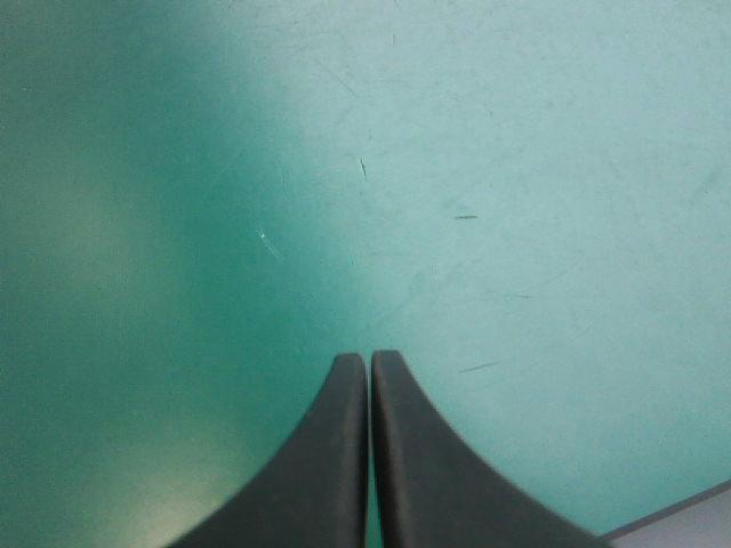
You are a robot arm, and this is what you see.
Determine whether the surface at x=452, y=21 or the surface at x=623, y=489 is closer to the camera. The surface at x=623, y=489
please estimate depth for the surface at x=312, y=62 About 11.0 inches
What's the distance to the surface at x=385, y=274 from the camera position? About 9.5 inches
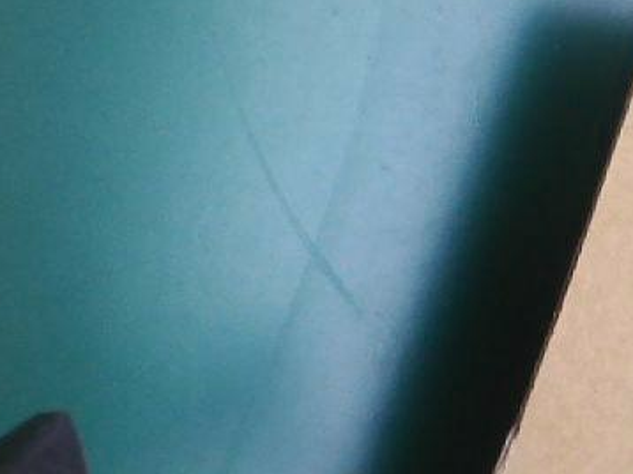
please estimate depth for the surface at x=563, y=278 About 11.3 inches
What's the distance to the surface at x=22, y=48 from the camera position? About 10.0 inches
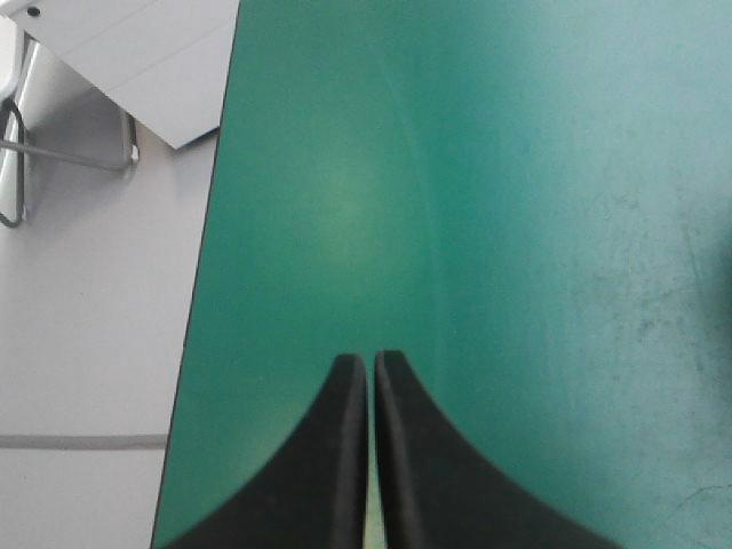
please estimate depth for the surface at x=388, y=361 About 4.4 inches
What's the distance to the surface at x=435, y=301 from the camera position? About 15.3 inches
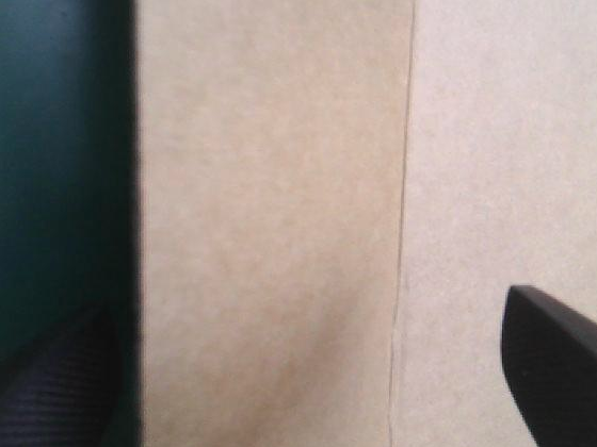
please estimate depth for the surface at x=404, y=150 About 6.6 inches
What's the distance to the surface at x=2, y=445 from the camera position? About 3.1 inches
